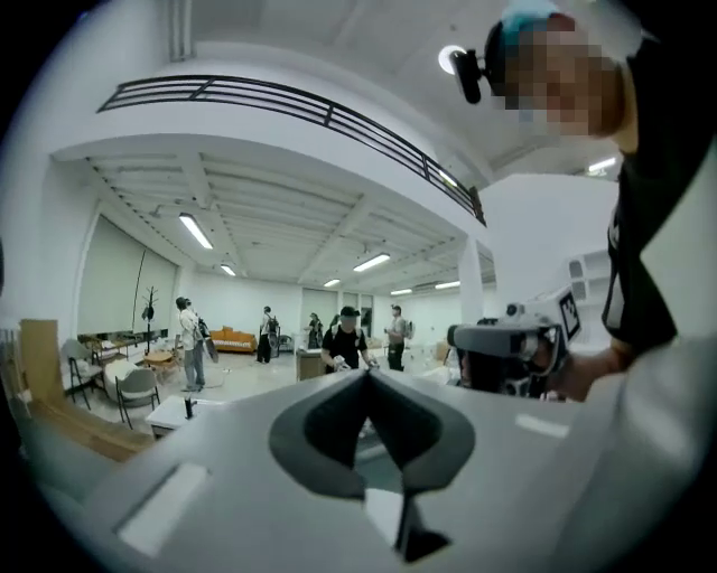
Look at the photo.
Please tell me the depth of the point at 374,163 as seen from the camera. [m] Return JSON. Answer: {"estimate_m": 1.396}
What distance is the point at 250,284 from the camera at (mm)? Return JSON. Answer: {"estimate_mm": 4821}
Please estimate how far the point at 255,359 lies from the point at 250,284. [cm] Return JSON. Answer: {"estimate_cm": 233.3}
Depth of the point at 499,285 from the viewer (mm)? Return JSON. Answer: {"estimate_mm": 2451}
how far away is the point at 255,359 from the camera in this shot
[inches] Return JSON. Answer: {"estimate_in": 165.3}
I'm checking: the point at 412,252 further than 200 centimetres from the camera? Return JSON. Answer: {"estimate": true}
